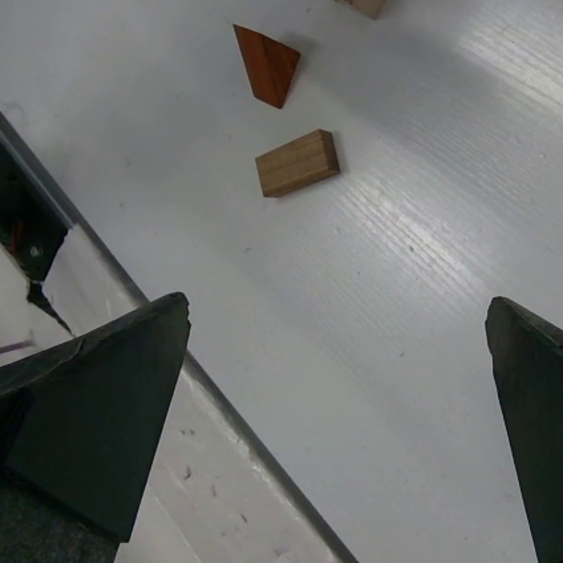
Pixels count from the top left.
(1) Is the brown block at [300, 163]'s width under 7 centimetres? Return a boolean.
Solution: true
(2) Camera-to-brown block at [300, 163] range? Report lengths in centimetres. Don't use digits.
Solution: thirty-five centimetres
